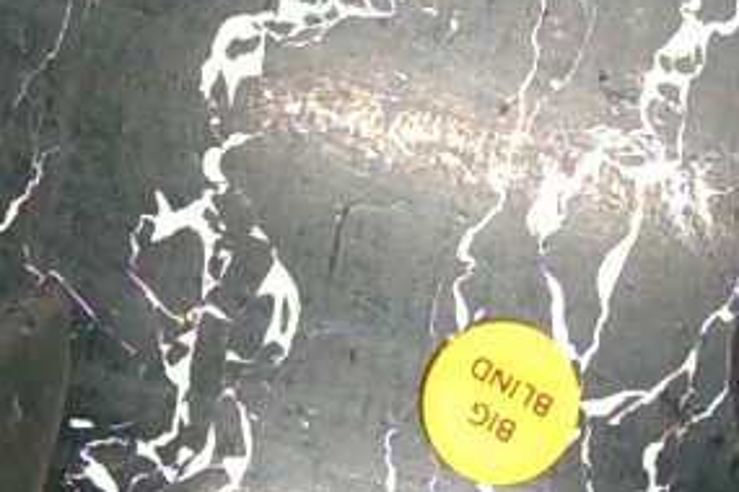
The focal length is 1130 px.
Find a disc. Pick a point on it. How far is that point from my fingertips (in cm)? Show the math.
Where the fingertips would meet: at (394, 318), depth ≈ 14.9 cm
Disc: at (499, 400), depth ≈ 33.9 cm
Ahead = object depth - fingertip depth = 33.9 - 14.9 = 19.0 cm
Right of the fingertips ≈ 2.9 cm
Down from the fingertips ≈ 4.8 cm
Total distance = √(ahead² + right² + down²) = √(19.0² + 2.9² + 4.8²) = 19.8 cm
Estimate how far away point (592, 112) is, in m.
0.35
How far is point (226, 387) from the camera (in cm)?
32.6
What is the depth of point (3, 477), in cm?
12.7
